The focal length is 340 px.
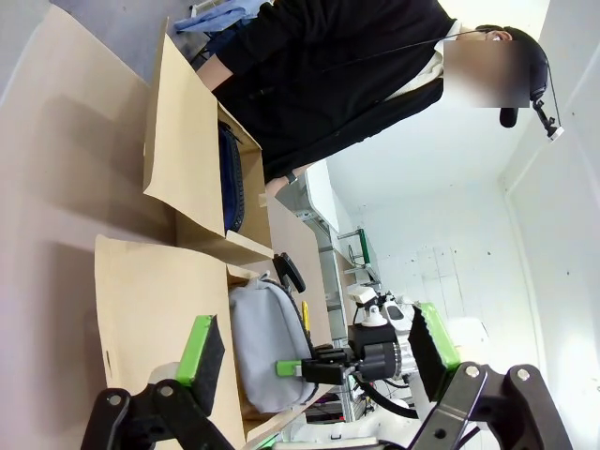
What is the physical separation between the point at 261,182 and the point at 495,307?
11.616ft

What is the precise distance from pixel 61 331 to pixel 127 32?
5.950ft

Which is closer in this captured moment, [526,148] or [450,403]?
[450,403]

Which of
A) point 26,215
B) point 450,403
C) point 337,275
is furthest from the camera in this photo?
point 337,275

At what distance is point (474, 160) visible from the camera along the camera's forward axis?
3.301m

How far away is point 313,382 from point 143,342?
0.263 m

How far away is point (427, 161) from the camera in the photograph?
3290 millimetres

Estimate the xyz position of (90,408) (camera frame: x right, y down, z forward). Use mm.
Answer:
(-212, 181, 265)

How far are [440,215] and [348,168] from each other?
4.197 feet

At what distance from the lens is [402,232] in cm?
375.9

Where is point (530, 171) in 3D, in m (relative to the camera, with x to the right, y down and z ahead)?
(2.468, -0.631, 3.030)

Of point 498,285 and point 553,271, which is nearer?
point 553,271

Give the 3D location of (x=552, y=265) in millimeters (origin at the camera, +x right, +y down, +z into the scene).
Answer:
(2580, 365, 2788)

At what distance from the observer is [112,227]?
36.8cm

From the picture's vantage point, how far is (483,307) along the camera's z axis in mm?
3284

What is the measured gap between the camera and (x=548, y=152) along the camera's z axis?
2.645 metres

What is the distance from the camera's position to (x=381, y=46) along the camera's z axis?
2.108 feet

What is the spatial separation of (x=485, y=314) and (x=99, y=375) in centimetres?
378.7

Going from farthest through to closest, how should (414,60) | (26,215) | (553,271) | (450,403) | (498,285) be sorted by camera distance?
1. (498,285)
2. (553,271)
3. (414,60)
4. (26,215)
5. (450,403)

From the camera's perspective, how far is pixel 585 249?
88.87 inches

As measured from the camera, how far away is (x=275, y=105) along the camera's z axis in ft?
2.432

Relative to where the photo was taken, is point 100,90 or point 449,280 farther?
point 449,280

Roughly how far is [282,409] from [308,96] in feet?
2.050
